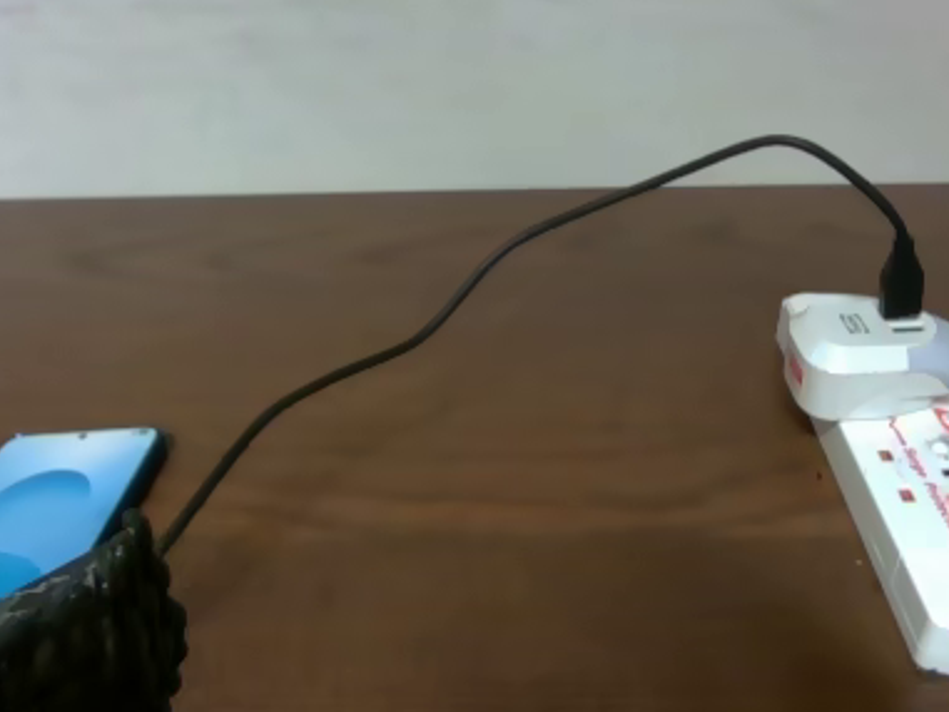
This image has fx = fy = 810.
The Euclidean distance from the gripper fingertips to the white adapter @ (925, 476) is 0.255 m.
The range from the camera to the phone @ (61, 481) is 0.349 m.
With respect to the gripper tips, the lateral displacement of the phone @ (61, 481) is 0.219 m to the left.
